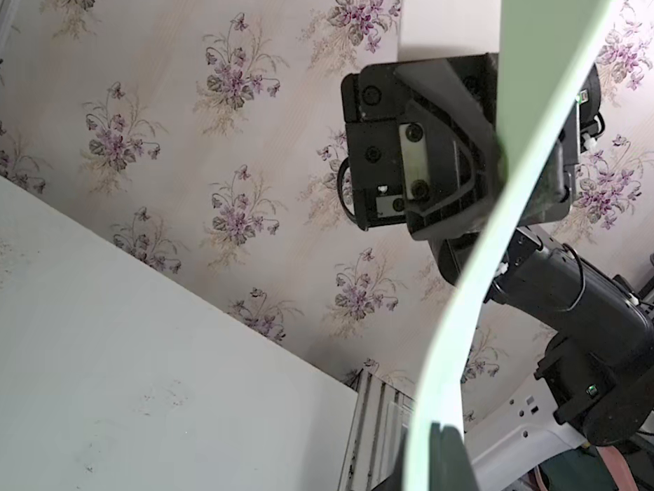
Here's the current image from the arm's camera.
Which one is closer to the lens, the spot at (599, 200) or the spot at (612, 304), in this image?
Answer: spot at (612, 304)
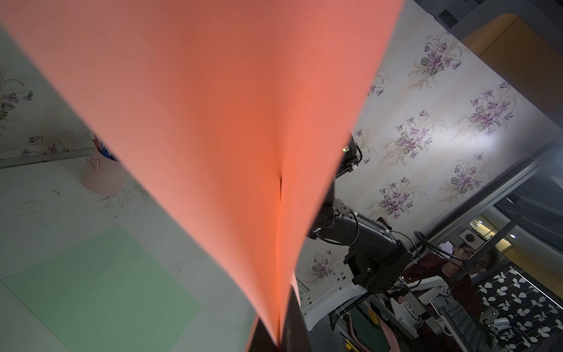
Which one is closer to the lens, the pink cup @ (103, 176) or the spot at (111, 312), in this image?
Answer: spot at (111, 312)
